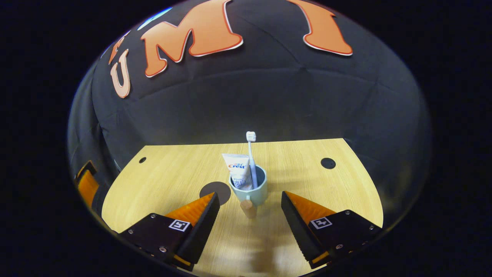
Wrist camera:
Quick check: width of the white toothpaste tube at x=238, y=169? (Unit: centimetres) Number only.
3.5
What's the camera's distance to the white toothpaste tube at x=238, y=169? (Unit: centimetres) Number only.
19.8
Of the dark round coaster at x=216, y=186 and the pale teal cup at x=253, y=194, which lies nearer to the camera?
pale teal cup
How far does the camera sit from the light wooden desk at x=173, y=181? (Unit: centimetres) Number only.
37.2
